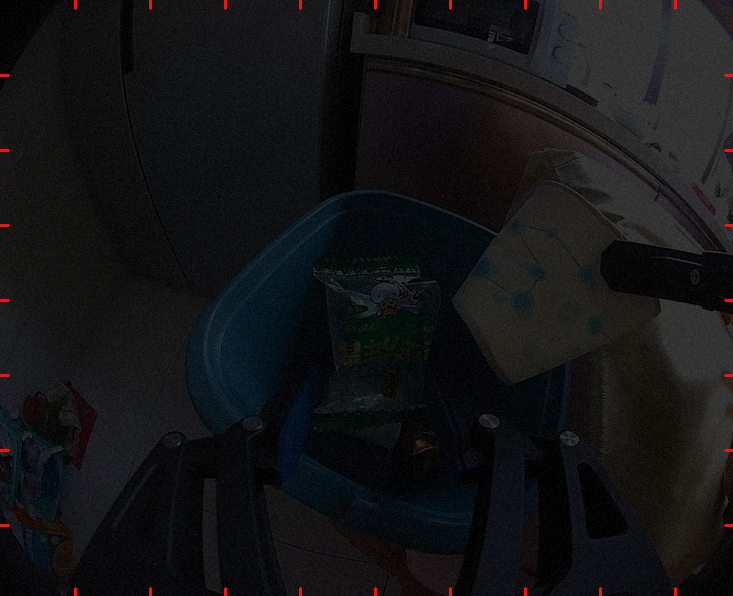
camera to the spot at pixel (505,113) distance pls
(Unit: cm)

39.2cm

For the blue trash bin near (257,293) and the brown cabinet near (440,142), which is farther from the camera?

the brown cabinet

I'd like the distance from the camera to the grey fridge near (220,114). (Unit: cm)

39.4cm

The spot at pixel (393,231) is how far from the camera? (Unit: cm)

21.8cm

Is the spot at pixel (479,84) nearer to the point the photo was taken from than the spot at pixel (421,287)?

no

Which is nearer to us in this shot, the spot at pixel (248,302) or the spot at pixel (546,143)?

the spot at pixel (248,302)

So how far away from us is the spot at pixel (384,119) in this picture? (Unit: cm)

46.2cm

